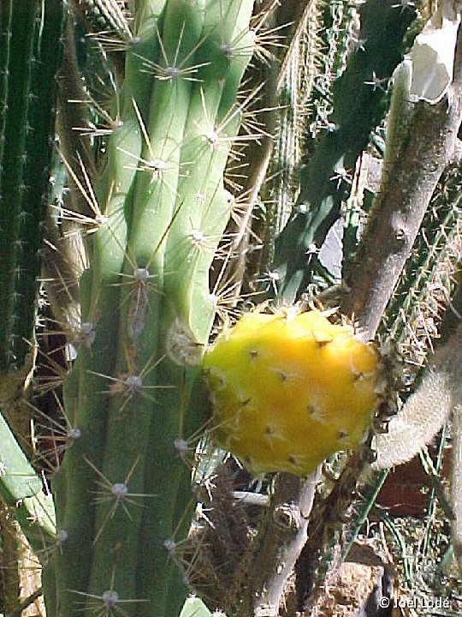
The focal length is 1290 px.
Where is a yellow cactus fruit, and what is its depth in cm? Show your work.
Position in the image: (289, 390)
Endpoints: (212, 400), (376, 378)
Apparent span = sqrt((376 - 212)**2 + (400 - 378)**2) = 165 px
Physical span ~ 5.7 cm
Distance from the camera = focal length * physical span / apparent span = 1290 * 5.7 / 165 = 44.6 cm
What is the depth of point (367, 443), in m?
0.455
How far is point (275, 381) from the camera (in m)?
0.439
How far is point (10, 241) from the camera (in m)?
0.609
